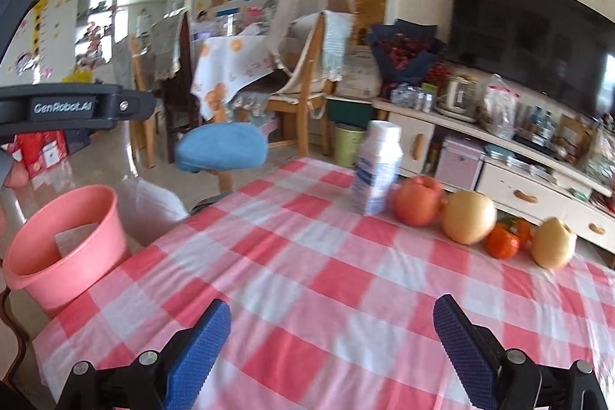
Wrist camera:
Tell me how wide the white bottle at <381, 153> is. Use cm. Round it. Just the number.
6

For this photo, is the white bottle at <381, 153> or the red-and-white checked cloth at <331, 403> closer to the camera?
red-and-white checked cloth

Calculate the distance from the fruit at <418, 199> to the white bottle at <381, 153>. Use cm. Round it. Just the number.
8

